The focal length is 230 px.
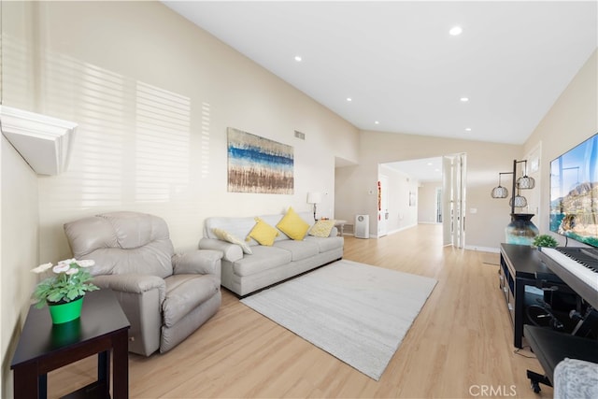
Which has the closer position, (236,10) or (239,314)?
(239,314)

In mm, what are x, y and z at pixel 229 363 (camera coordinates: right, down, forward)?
(-503, 1181, 1646)

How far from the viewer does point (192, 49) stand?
3.08 metres

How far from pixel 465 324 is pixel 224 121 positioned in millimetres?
3840

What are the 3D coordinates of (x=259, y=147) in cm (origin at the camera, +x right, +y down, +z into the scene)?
(-70, -92, 400)

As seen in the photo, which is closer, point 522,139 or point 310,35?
point 310,35

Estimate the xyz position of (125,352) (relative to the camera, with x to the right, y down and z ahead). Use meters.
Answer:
(-0.88, 0.78, 1.16)

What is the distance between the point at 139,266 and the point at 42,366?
114 cm

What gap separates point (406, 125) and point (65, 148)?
5.95 meters

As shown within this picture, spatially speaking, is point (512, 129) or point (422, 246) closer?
point (512, 129)

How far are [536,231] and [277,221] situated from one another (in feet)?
11.7

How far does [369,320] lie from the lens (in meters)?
2.20

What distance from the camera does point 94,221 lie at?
1.95 metres

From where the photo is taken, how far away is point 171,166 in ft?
9.45

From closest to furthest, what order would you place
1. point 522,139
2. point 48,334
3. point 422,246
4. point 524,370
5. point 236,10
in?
point 48,334 → point 524,370 → point 236,10 → point 522,139 → point 422,246

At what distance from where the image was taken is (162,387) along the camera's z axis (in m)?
1.42

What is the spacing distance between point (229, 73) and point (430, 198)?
37.8ft

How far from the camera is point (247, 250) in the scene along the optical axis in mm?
2889

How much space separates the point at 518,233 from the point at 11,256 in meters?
4.71

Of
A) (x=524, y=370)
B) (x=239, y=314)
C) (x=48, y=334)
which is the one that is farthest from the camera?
(x=239, y=314)

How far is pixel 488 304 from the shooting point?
2.60 m

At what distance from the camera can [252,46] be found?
3.46m

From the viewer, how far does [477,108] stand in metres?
3.61
